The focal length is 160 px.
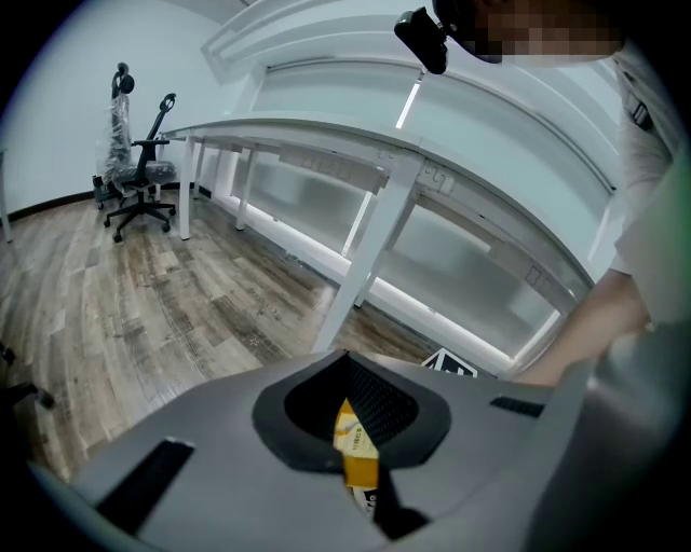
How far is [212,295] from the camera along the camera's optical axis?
0.639 m

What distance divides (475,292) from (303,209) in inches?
60.09

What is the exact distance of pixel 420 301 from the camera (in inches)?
45.78

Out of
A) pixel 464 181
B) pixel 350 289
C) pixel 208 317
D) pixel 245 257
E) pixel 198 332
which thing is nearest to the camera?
pixel 464 181

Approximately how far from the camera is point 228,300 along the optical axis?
665 mm

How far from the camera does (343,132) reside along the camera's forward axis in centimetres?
29.5

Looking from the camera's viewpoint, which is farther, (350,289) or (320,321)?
(320,321)

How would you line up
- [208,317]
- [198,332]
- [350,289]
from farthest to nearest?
[208,317] → [198,332] → [350,289]

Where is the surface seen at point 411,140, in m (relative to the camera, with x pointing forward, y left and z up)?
(0.228, -0.117, 0.230)

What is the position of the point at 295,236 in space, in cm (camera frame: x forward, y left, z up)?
(137.5, 43.5, 30.8)

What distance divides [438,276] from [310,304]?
34.80 inches

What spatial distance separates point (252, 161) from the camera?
999 mm

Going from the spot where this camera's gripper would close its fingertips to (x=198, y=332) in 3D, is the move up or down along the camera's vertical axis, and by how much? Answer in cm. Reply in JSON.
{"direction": "down", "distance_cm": 18.0}

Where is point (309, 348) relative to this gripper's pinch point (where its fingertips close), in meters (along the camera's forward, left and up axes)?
(0.525, 0.157, -0.269)

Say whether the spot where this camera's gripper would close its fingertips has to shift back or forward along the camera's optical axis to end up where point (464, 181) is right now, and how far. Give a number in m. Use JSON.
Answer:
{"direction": "forward", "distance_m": 0.132}

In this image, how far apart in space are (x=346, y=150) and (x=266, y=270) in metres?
0.866

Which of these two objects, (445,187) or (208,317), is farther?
(208,317)

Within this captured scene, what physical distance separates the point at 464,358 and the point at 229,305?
1.465 meters

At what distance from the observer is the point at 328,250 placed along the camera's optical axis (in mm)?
1365

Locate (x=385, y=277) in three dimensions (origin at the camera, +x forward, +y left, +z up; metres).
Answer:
(1.226, -0.313, -0.045)

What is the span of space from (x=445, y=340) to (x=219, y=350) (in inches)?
47.99

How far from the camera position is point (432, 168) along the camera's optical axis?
25.8 centimetres

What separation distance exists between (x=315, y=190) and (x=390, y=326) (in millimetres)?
1194

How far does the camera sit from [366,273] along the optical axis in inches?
14.81

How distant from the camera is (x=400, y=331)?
3.058 feet

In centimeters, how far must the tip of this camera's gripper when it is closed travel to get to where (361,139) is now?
38.0

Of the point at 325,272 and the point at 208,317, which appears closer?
the point at 208,317
